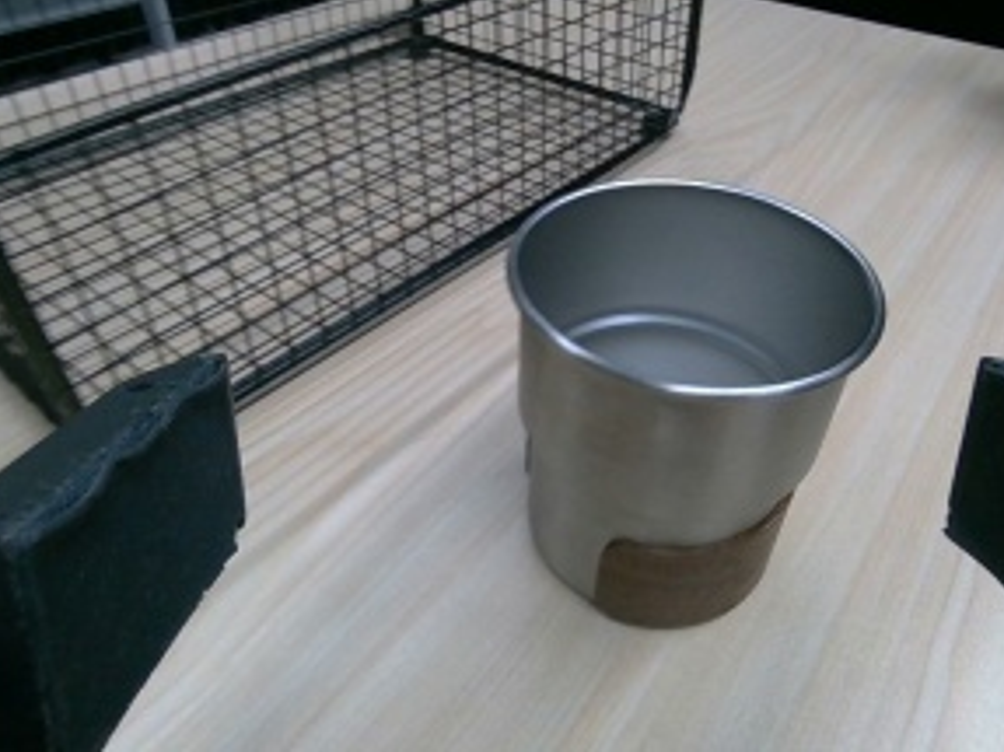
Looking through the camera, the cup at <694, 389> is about 13.0 centimeters away.
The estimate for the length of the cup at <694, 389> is 10.7 centimeters.
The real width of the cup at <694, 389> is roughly 6.7 centimeters.
